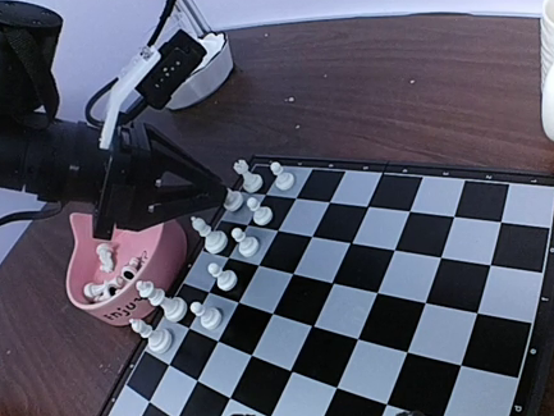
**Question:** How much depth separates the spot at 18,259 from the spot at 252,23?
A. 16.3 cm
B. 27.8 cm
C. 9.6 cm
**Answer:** A

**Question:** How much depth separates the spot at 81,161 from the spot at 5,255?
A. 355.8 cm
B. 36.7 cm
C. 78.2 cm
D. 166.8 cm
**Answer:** B

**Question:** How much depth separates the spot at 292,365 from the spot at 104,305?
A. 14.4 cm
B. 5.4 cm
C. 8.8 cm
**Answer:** C

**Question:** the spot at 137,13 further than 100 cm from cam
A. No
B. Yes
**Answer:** A

